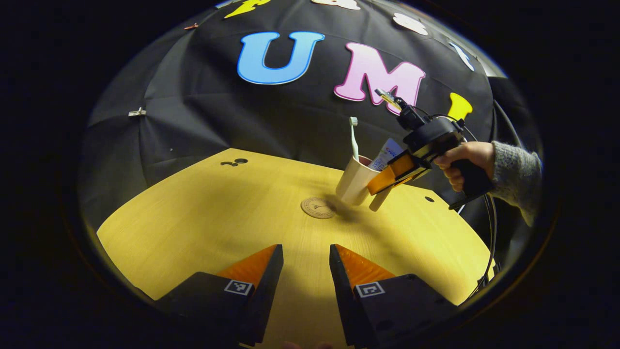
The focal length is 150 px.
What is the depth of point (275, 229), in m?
0.28
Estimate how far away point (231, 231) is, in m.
0.24
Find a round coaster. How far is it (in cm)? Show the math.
Position in the image: (317, 207)
Endpoints: (300, 203), (335, 212)
Size in pixels = √((335 - 300)² + (212 - 203)²) = 36 px
Physical size ≈ 9.1 cm
Depth = focal length · physical size / size in pixels = 150 · 9.1 / 36 = 37.9 cm
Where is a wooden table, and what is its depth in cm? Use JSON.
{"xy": [218, 208], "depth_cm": 28.7}
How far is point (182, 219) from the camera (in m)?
0.22
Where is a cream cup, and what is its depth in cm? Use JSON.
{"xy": [354, 182], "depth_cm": 31.7}
